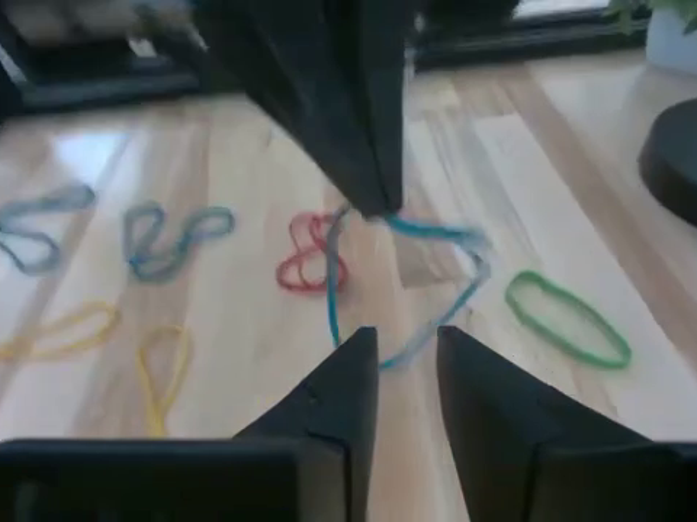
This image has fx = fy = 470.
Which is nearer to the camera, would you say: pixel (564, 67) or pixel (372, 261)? pixel (372, 261)
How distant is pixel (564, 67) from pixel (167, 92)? 40.3 cm
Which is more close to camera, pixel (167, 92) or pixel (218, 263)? pixel (218, 263)
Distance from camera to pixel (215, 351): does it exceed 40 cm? no
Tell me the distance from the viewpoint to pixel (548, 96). 42.8 cm
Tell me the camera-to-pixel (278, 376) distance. 24.8 cm
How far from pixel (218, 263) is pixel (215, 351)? 7.1 cm
